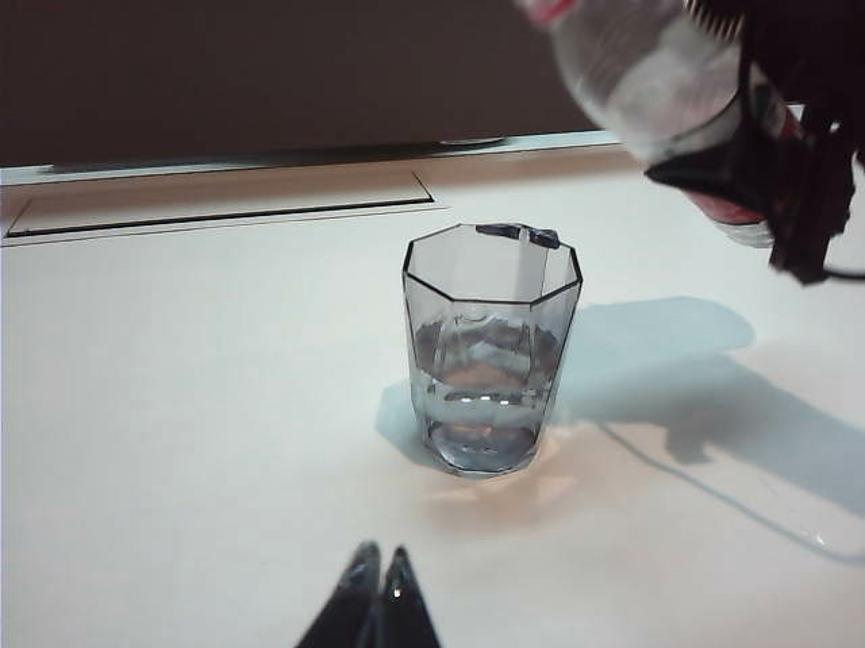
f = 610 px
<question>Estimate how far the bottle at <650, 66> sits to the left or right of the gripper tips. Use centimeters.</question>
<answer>Right: 9.0 centimeters.</answer>
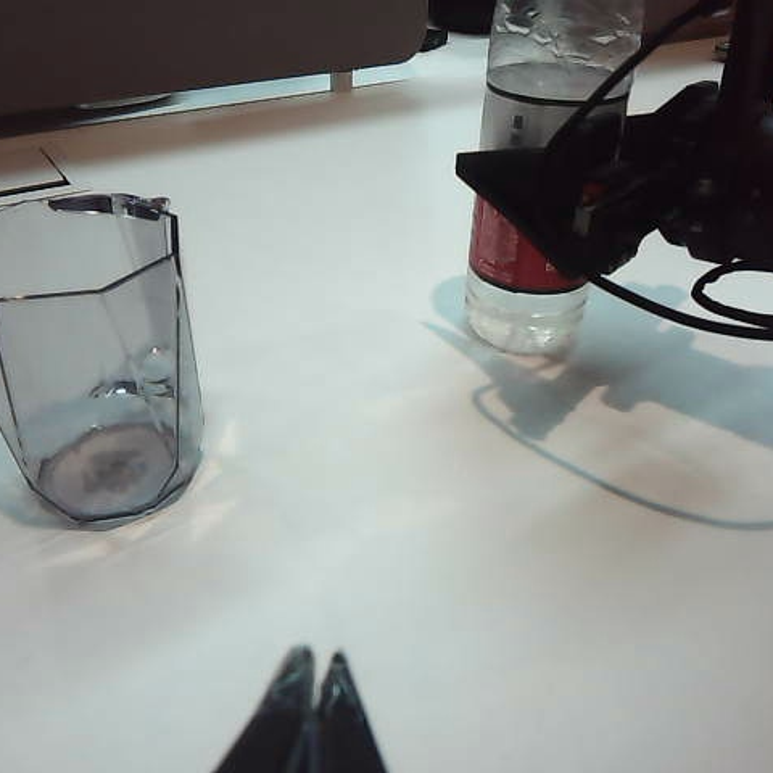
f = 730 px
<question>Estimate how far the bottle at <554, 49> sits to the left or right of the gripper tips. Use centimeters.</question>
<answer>Right: 7.2 centimeters.</answer>
